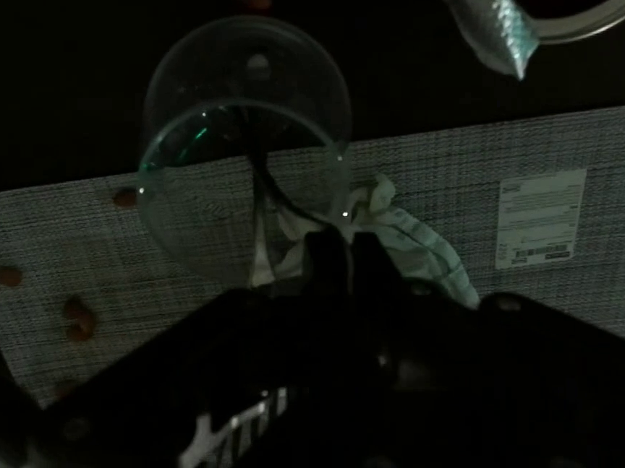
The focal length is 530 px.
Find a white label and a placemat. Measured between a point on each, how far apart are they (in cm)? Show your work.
White label: pixel (540, 198), depth ≈ 29.3 cm
Placemat: pixel (51, 228), depth ≈ 31.2 cm
Offset in the image plane ≈ 27.7 cm
Depth offset = 31.2 − 29.3 = 1.9 cm
Straight-line distance = √(offset in the image plane² + depth offset²) = √(27.7² + 1.9²) = 27.8 cm
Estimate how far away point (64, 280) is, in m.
0.331
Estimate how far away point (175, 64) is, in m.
0.234
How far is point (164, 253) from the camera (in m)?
0.320
